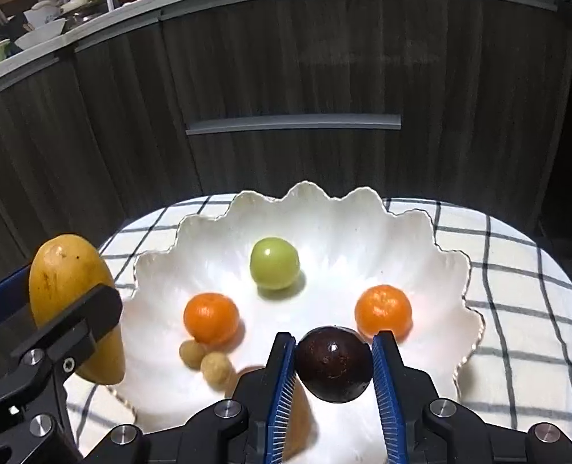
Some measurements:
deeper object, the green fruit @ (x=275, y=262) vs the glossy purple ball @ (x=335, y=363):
The green fruit.
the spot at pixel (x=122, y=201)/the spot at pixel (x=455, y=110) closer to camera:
The spot at pixel (x=455, y=110).
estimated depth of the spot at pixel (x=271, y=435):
7 centimetres.
